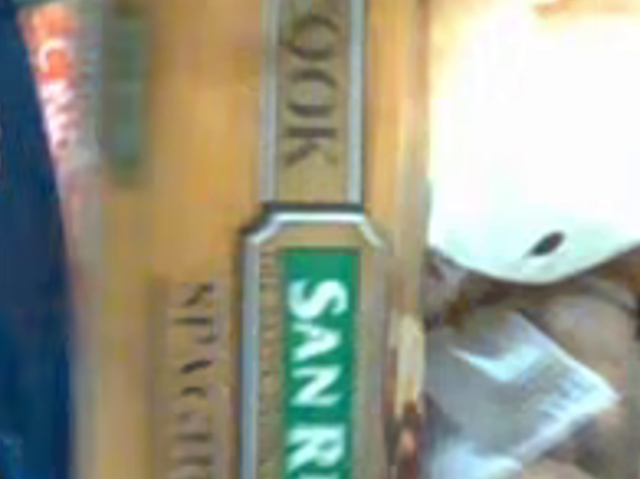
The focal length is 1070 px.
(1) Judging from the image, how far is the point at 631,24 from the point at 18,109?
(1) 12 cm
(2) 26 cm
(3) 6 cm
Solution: (1) 12 cm
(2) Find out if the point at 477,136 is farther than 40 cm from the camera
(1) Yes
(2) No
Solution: (2) No
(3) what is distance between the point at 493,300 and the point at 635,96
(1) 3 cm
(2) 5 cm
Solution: (2) 5 cm
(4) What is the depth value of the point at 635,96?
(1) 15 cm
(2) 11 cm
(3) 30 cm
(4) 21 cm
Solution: (4) 21 cm
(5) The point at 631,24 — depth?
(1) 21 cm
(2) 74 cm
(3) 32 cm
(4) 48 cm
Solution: (1) 21 cm
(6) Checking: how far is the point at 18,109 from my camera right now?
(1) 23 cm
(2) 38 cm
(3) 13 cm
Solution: (1) 23 cm
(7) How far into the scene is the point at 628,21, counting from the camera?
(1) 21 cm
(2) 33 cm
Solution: (1) 21 cm
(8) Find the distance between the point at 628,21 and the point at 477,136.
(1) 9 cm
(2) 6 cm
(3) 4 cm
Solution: (3) 4 cm
